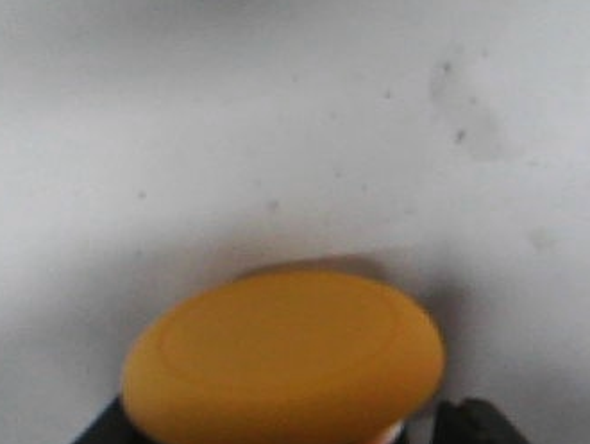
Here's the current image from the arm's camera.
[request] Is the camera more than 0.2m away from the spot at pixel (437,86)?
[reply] no
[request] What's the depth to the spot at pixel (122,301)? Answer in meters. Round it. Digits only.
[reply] 0.12
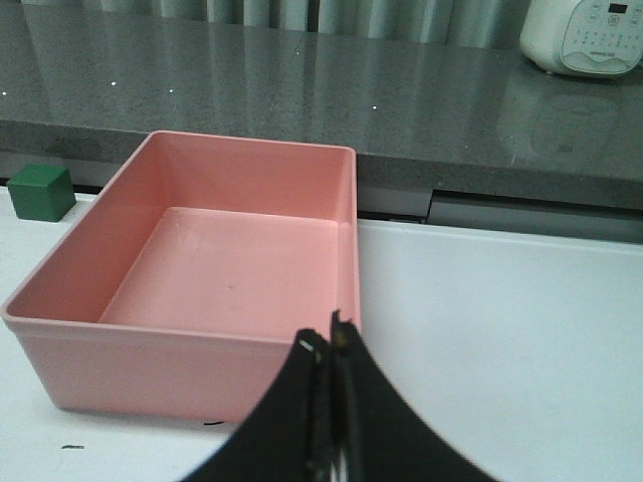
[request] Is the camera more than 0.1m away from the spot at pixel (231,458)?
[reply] no
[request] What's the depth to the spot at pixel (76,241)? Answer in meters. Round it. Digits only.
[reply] 0.41
